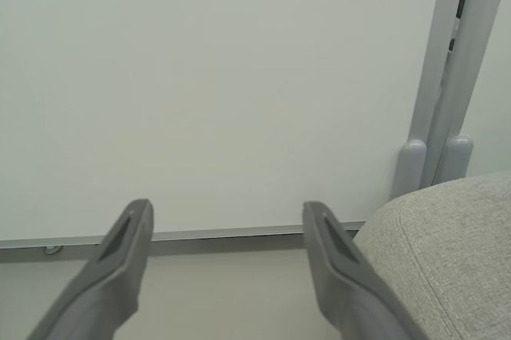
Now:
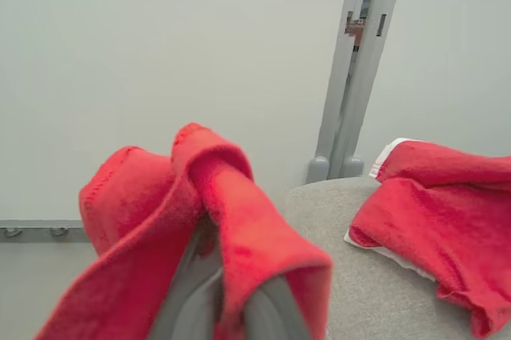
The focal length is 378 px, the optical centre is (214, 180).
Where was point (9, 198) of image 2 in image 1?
[41, 215]
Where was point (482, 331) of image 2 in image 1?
out of view
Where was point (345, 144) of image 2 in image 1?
[448, 120]
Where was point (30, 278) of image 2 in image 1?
hidden
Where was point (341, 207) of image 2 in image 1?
out of view
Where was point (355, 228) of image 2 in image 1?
out of view
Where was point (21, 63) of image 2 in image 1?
[33, 56]
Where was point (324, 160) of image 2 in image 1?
[420, 144]
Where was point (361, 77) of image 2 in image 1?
[473, 28]
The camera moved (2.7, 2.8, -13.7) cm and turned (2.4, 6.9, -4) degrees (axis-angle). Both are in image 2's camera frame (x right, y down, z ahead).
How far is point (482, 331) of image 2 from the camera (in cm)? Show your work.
Match in image 1: out of view, so can't triangulate
Estimated depth ≈ 24.5 cm
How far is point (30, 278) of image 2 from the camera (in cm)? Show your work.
Match in image 1: hidden, so can't triangulate
Estimated depth ≈ 75.2 cm
